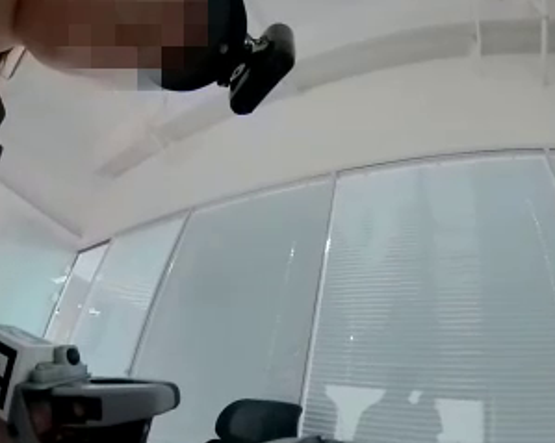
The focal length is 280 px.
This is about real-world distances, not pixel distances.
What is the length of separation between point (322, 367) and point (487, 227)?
890 millimetres

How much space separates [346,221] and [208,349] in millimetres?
900

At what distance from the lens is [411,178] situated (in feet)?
4.333

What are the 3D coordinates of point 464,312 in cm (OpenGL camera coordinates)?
(65.6, -29.0, -80.6)

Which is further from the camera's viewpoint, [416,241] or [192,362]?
[192,362]

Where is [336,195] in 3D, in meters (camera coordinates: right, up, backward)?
(0.305, 0.142, -1.481)

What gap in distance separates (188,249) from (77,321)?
1386 mm

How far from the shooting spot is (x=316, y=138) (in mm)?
1906

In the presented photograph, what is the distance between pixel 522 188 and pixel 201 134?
277.5cm

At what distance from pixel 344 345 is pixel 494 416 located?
586mm

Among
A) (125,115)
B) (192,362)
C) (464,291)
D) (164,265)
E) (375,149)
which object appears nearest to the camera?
(464,291)

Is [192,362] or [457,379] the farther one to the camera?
[192,362]

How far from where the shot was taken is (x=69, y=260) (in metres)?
3.058

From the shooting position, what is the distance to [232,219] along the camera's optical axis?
177.2 cm

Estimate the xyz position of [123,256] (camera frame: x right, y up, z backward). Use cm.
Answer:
(-129.3, -23.8, -228.2)

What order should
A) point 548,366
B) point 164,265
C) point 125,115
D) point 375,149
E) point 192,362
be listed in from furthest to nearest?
point 125,115 > point 164,265 > point 375,149 > point 192,362 > point 548,366

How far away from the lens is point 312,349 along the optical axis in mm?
1002

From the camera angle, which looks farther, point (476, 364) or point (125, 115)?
point (125, 115)

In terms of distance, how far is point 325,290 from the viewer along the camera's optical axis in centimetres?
114.7

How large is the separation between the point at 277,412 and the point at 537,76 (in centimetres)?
247.8

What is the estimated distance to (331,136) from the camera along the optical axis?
1.847 meters

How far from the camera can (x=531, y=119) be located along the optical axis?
120.8cm

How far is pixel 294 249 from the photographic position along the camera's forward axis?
137.4 centimetres
